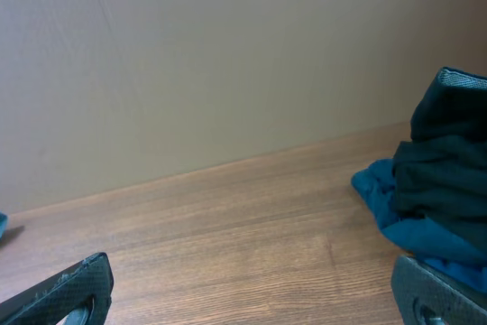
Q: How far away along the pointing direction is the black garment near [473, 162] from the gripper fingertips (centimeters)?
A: Approx. 12.9 cm.
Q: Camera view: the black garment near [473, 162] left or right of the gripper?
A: Right.
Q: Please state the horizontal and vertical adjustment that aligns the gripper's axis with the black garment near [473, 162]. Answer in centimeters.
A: Right 16.1 cm; down 2.1 cm.
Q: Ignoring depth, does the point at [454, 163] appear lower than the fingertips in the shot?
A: No.
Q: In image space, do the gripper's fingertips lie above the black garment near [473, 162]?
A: No.
